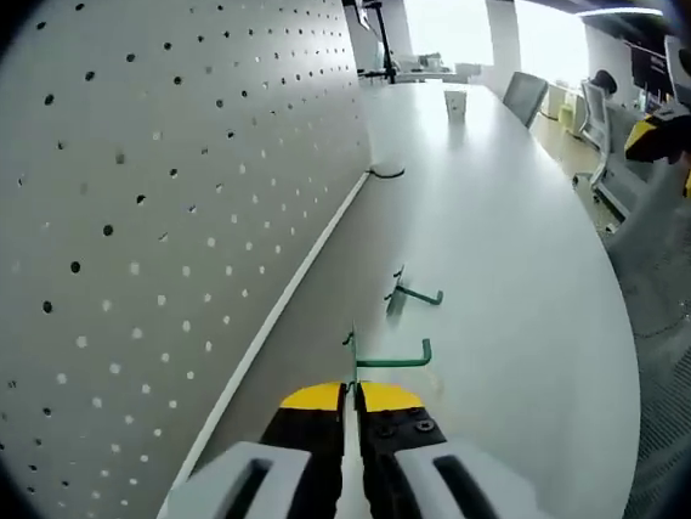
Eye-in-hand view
Q: i need the depth for the surface at (503, 278)
A: About 20.7 cm.
Q: Tell me how much more distant the surface at (355, 337) is than the surface at (176, 105).
A: About 9.4 cm.
Q: Compute the depth of the surface at (515, 111) in camera coordinates.
A: About 64.6 cm.
Q: Could you estimate how far the surface at (143, 254) is from the camera?
A: About 10.6 cm.
Q: The surface at (390, 444) or the surface at (287, 207), which one's closer?
A: The surface at (390, 444).
